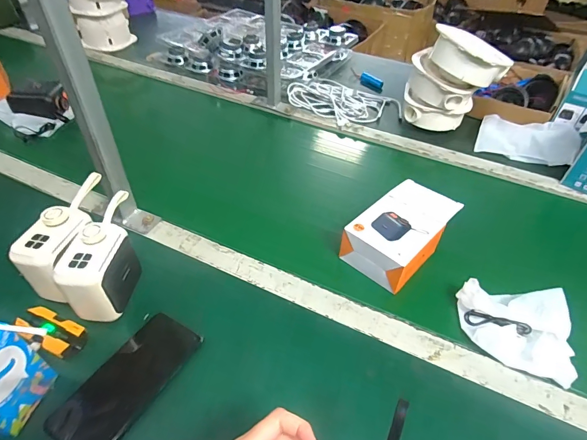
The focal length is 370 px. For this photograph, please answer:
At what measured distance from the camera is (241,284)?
496mm

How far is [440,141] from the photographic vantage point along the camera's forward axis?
80.2 centimetres

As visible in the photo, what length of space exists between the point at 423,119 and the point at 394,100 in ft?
0.50

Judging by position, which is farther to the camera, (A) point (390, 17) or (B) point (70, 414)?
(A) point (390, 17)

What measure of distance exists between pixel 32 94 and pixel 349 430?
2.831 feet

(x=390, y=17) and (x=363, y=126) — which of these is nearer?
(x=363, y=126)

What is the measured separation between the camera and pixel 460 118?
0.79 meters

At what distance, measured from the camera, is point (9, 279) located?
524 mm

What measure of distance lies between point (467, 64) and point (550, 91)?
0.33m

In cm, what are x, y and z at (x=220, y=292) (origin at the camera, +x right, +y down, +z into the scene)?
(-9.7, 9.7, 48.3)

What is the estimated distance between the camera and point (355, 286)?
102.2cm

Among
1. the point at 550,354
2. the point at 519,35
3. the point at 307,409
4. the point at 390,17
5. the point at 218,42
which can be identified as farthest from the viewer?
the point at 519,35

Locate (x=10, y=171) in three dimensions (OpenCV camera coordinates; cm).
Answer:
(-49.9, -8.4, 66.7)

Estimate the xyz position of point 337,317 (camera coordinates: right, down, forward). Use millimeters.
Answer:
(57, 125, 460)

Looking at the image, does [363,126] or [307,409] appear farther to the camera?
[363,126]

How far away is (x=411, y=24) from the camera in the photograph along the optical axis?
177.1cm

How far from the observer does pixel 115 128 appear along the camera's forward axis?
116.1cm

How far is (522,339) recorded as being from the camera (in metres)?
0.44

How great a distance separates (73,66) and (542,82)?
92.1cm

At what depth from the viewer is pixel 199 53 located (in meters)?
1.03

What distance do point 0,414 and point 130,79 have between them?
102.4 cm

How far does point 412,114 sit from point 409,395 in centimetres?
58.8

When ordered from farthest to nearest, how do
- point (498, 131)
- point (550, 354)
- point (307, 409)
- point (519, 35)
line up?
point (519, 35), point (498, 131), point (550, 354), point (307, 409)
